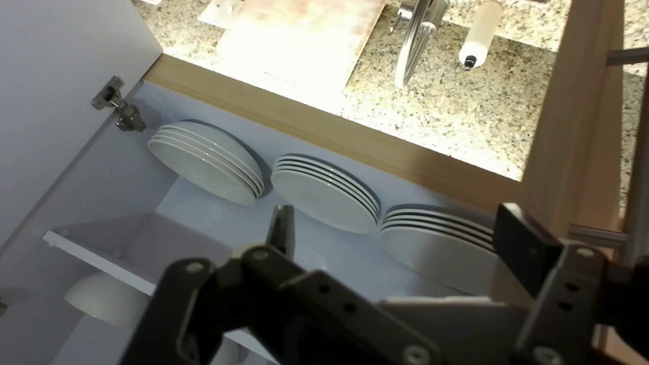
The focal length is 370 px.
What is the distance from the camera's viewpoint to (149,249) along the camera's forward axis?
2.692 ft

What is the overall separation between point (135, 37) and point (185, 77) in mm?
96

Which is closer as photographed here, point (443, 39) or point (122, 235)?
point (122, 235)

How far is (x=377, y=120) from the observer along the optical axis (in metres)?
0.934

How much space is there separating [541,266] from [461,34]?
1.040m

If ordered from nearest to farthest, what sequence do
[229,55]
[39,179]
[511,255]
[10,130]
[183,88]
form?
[511,255], [10,130], [39,179], [183,88], [229,55]

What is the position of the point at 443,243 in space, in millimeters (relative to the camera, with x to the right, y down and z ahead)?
(175, 90, 557)

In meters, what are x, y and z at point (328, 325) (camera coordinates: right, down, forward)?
(0.000, 0.031, 0.081)

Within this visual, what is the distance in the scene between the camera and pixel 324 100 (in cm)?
96.1

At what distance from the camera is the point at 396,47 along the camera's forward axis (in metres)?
1.014

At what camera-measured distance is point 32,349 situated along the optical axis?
67.4 centimetres

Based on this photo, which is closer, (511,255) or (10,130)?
(511,255)

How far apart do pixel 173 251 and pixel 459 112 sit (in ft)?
2.466

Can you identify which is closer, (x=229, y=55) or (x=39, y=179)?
(x=39, y=179)

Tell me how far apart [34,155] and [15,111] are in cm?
7.2

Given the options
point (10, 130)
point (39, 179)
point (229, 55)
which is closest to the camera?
point (10, 130)

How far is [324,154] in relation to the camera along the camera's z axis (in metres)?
0.607

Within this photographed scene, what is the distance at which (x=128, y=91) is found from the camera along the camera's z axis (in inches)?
25.31

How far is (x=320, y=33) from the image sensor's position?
3.238 feet

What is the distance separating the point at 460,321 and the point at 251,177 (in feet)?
2.094

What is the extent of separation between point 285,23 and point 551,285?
1.035 meters

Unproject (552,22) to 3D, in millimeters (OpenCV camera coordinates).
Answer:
(562, -401, 928)

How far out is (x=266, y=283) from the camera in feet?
0.335
